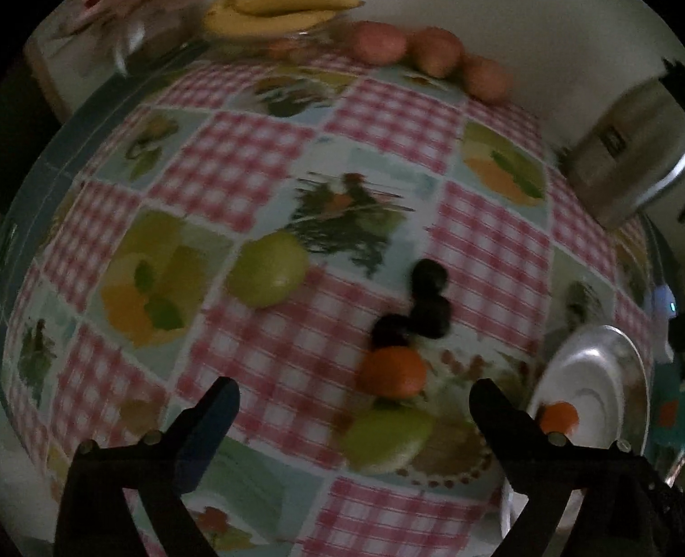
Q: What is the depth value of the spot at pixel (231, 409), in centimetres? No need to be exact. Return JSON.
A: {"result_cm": 9}
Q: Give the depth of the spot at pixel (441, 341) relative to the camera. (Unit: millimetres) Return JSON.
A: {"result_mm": 179}
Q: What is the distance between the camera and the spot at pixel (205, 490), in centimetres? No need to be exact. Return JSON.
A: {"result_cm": 13}
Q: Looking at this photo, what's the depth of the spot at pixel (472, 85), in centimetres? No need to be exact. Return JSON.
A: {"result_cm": 27}
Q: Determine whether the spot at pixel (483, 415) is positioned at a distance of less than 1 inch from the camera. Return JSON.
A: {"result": false}
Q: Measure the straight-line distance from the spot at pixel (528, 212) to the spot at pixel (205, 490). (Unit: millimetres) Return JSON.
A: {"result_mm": 362}
